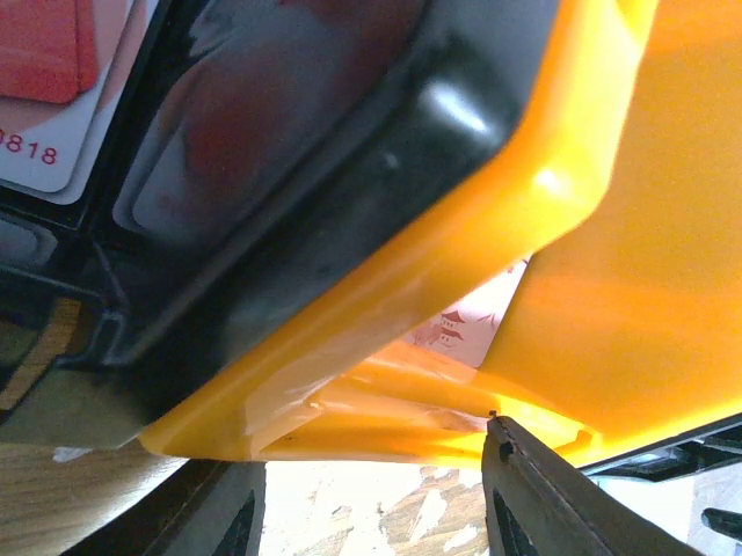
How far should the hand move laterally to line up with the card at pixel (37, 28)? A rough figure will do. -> 5 cm to the left
